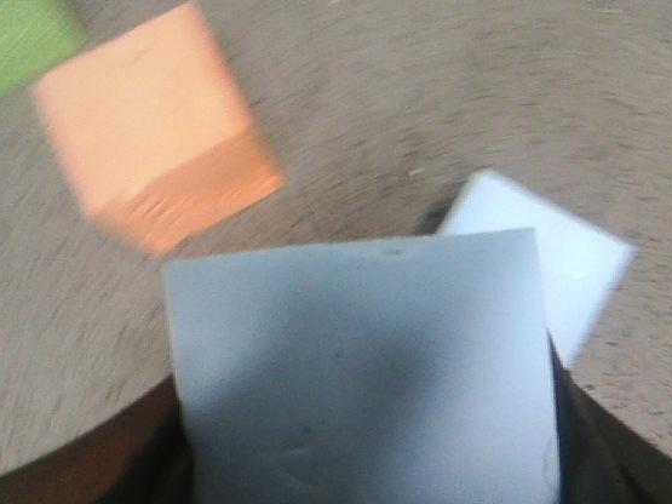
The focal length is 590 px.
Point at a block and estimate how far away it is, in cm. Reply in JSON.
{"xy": [164, 154], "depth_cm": 21.6}
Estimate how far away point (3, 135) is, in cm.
28.6
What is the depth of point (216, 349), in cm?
9.4
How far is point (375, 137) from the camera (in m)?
0.280
